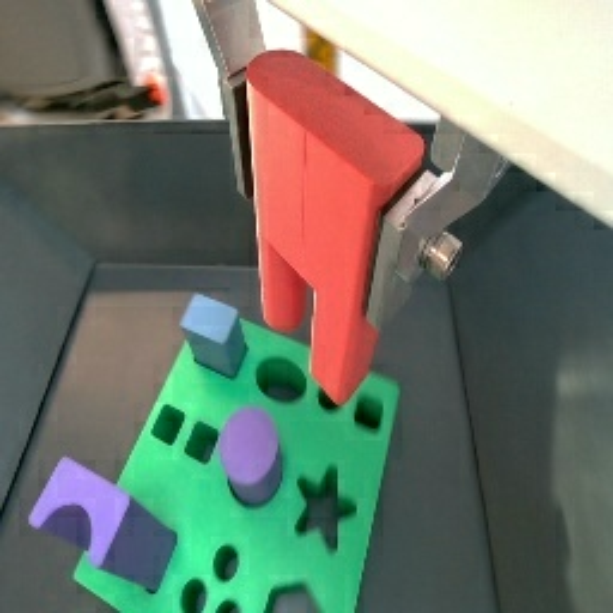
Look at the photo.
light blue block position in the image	(x=211, y=331)
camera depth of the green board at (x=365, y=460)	34.8 cm.
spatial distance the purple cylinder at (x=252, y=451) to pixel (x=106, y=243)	34.6 cm.
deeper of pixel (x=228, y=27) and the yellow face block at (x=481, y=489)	Not in view.
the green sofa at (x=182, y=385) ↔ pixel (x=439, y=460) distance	Green sofa not visible.
